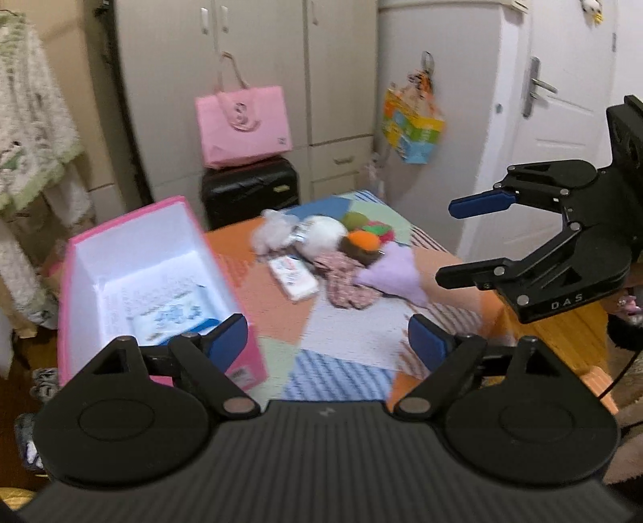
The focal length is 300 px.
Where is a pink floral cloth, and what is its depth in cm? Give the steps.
Location: (336, 266)
Opposite edges: (326, 253), (362, 308)
Size in the image = √((362 − 326)² + (308 − 253)²) = 66 px
True size ≈ 9.4 cm
Depth = focal length × true size ÷ size in the image = 300 × 9.4 ÷ 66 = 42.7 cm
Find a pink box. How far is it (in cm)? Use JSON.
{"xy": [130, 260], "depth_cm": 41.9}
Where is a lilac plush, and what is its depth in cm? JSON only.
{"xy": [394, 274], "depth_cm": 39.5}
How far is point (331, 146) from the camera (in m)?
1.313
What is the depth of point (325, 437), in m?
0.050
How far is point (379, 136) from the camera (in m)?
1.349
